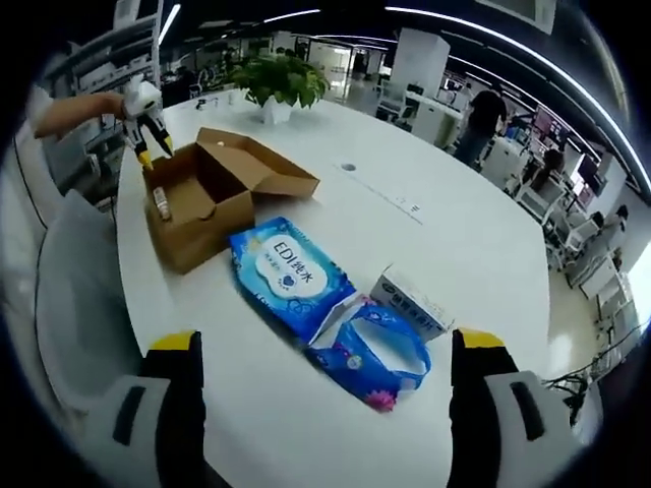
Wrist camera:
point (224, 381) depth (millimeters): 200
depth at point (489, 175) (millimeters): 2131
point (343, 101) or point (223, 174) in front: point (223, 174)
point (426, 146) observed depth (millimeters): 815
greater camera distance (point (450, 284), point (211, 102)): point (211, 102)
